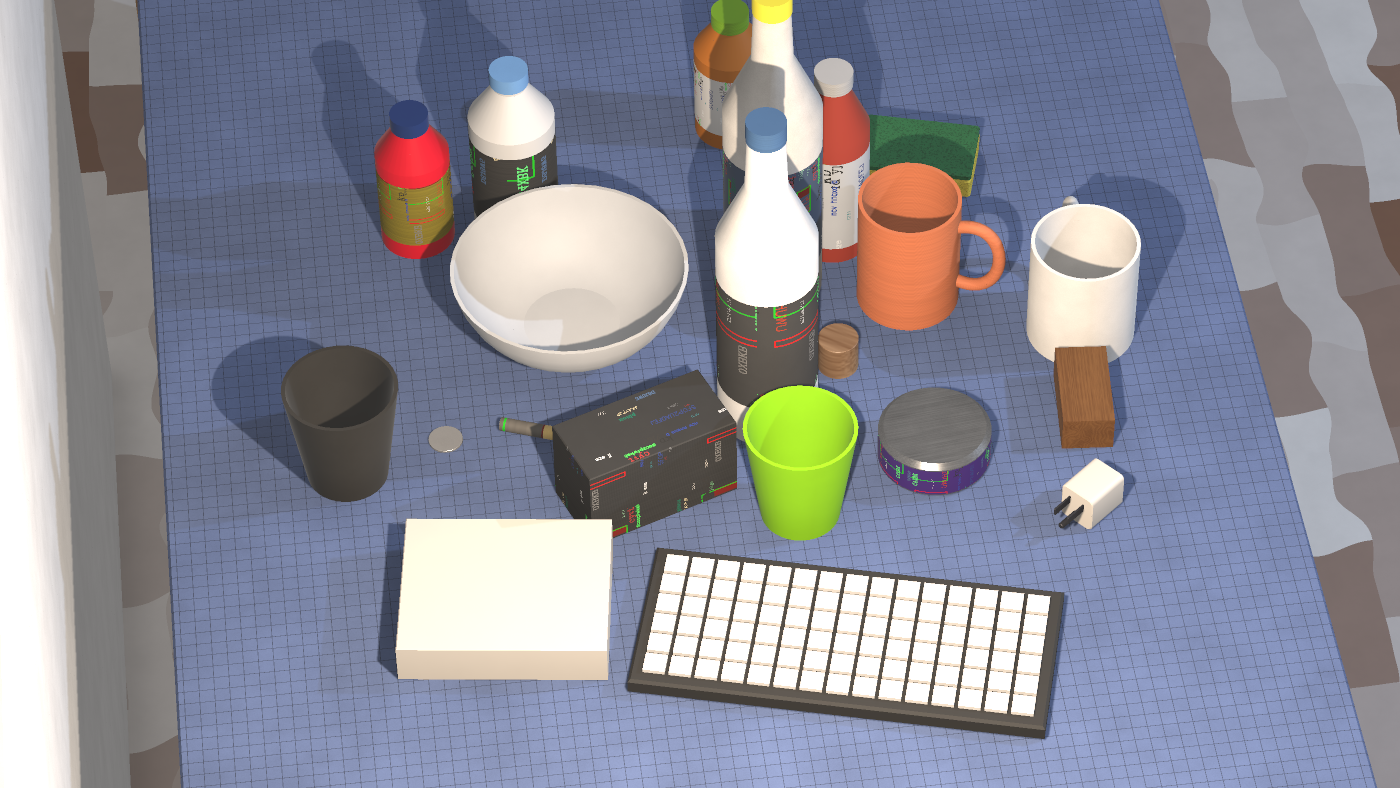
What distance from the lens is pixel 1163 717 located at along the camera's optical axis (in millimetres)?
3348

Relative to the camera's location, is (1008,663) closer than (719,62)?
Yes

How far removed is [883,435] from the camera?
349.2 cm

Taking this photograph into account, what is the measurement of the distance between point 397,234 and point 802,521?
17.14 inches

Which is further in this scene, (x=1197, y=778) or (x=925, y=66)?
(x=925, y=66)

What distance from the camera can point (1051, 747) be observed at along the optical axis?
333.1 centimetres

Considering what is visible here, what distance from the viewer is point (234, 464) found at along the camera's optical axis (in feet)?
11.573

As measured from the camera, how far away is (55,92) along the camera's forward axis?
3999 millimetres

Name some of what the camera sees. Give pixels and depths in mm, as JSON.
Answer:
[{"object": "battery", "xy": [525, 428], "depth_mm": 3536}, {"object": "mug", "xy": [1083, 280], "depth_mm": 3515}]

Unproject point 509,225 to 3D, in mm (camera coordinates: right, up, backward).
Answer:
(-148, 131, -3634)

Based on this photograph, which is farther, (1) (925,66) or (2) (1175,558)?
(1) (925,66)

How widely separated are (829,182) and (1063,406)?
0.848 ft

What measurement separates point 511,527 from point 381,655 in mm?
136

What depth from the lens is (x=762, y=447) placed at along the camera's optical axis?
346.4 cm

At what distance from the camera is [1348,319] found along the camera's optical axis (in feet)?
14.716

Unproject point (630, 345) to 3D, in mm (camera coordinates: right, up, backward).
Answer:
(-52, 37, -3528)

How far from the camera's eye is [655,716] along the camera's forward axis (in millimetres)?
3355

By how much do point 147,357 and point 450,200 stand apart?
89.0 cm
